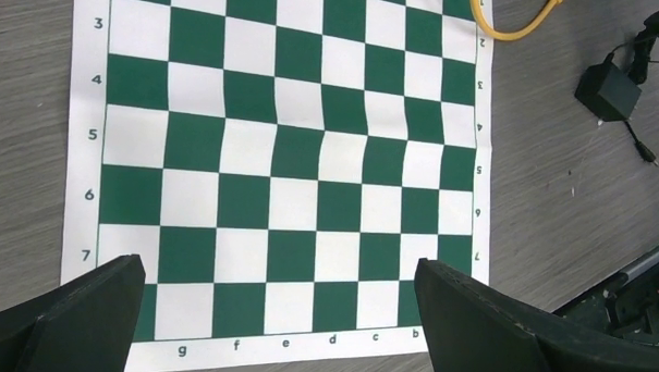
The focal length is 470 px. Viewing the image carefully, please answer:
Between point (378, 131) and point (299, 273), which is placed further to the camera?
point (378, 131)

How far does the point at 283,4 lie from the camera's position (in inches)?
13.49

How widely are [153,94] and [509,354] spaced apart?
0.880ft

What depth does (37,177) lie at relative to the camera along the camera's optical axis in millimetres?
262

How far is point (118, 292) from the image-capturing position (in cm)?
12.1

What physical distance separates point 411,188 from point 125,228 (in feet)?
0.718

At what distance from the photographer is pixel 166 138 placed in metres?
0.297

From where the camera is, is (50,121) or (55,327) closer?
(55,327)

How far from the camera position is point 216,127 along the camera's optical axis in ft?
1.027

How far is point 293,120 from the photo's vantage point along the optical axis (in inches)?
13.39

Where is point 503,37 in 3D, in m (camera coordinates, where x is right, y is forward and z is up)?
(0.151, 0.432, 0.130)

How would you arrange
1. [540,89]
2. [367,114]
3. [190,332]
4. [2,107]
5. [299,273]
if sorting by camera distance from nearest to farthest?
[2,107]
[190,332]
[299,273]
[367,114]
[540,89]

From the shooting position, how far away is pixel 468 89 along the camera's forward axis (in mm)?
420

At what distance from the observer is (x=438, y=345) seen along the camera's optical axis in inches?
5.06

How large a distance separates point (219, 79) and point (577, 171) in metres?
0.360

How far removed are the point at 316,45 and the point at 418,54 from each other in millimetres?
93

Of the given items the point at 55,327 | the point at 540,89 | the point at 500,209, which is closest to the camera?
the point at 55,327

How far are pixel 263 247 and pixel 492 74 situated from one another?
0.858 feet

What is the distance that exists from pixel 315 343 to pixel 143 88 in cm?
21.2

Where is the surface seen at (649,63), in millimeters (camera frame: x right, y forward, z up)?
(342, 541, 131)

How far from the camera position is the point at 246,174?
321mm

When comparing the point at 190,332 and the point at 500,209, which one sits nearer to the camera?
the point at 190,332

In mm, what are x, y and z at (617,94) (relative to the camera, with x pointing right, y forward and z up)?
(269, 470, 86)
